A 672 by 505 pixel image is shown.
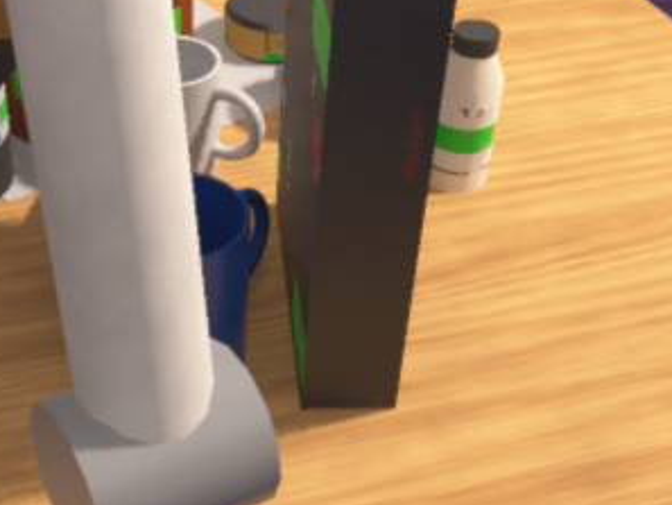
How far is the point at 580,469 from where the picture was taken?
2.139 feet

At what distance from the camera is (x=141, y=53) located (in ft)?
1.14

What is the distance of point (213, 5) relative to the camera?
104.1 cm

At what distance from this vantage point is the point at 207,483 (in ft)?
1.35

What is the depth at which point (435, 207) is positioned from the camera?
2.717ft

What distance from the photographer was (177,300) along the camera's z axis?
387 mm

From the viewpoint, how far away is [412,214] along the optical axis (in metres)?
0.59
